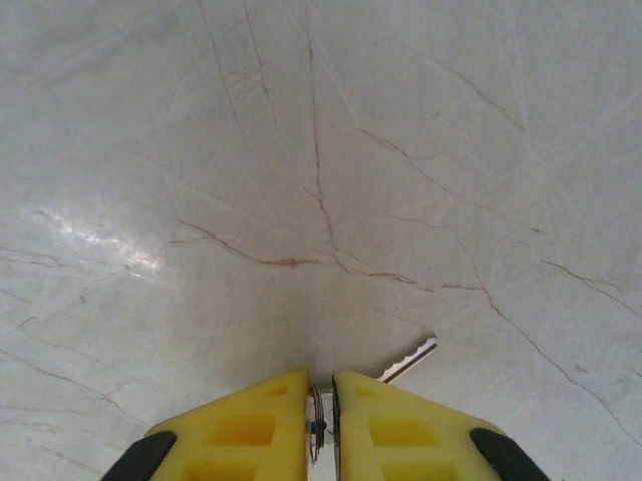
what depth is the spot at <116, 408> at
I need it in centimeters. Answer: The estimated depth of the spot at <116, 408> from the camera is 9.7 centimeters.
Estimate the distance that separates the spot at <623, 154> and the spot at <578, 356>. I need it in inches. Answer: The distance of the spot at <623, 154> from the spot at <578, 356> is about 2.1 inches.
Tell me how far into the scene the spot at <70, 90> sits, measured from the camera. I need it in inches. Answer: The camera sees the spot at <70, 90> at a depth of 2.6 inches.
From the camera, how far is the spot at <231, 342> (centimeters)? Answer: In this image, the depth of the spot at <231, 342> is roughly 9.2 centimeters.
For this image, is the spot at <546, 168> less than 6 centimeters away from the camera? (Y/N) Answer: N
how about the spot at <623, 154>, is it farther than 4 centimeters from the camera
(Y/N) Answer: Y
